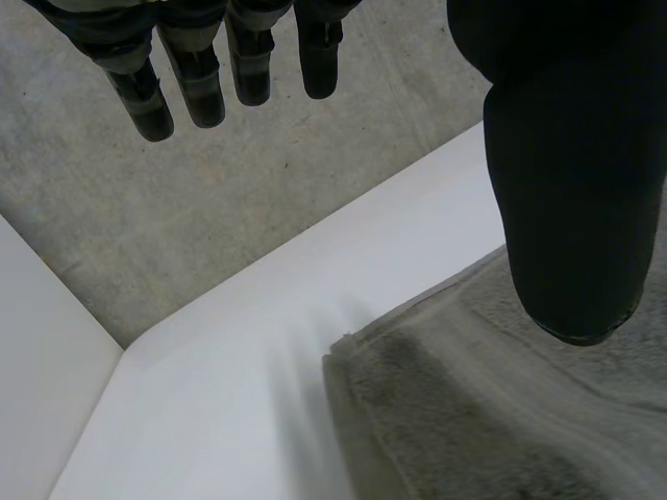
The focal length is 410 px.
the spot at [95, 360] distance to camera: 53 cm
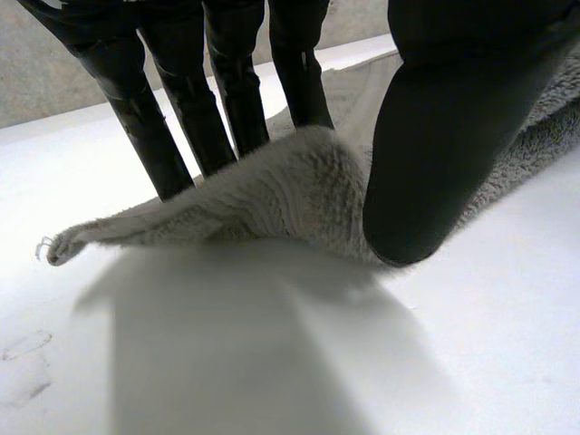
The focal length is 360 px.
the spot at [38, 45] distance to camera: 54 cm
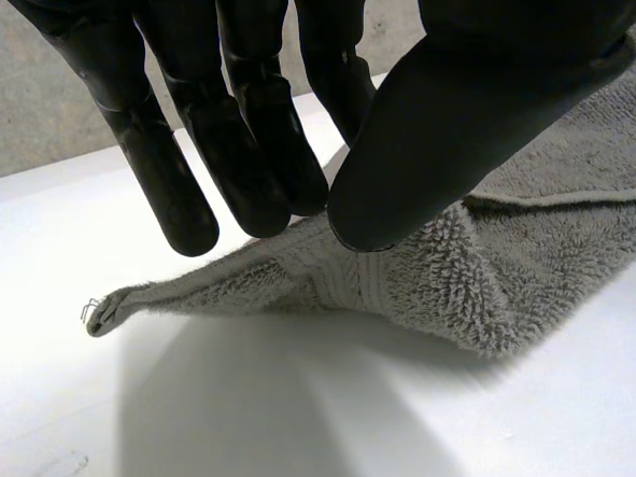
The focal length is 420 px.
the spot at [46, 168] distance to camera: 58 cm
